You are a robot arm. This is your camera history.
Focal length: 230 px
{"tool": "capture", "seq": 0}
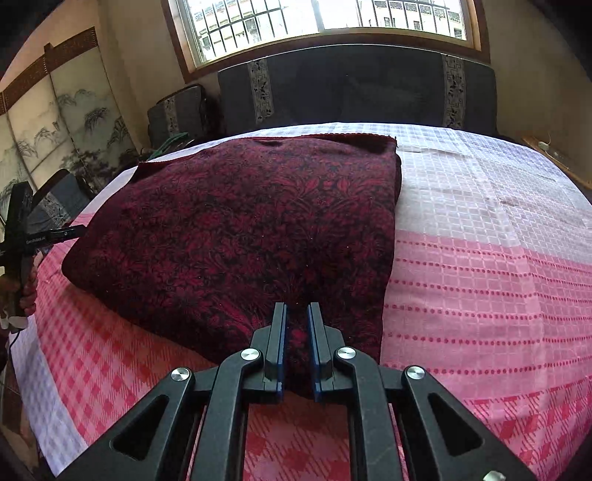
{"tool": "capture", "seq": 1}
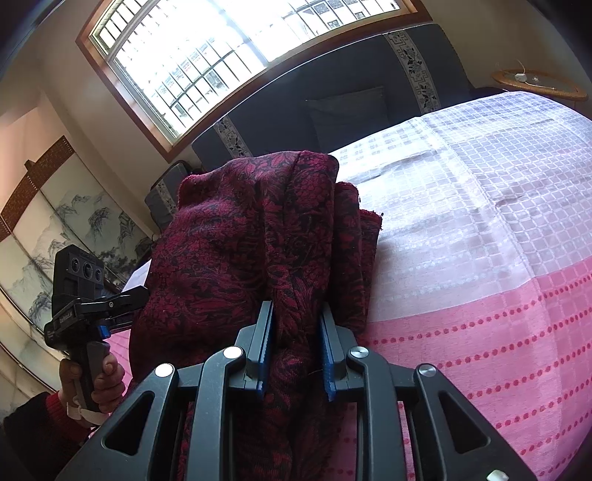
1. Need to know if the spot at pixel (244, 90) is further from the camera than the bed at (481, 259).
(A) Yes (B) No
A
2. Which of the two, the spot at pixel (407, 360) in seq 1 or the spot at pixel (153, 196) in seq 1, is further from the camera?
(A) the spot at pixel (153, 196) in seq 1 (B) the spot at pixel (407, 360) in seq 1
A
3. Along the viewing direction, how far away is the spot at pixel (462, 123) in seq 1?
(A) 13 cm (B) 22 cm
B
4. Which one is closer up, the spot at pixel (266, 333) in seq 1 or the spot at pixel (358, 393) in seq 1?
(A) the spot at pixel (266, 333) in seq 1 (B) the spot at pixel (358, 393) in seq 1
B
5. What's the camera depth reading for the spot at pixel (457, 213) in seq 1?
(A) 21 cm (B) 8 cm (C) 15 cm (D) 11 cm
C
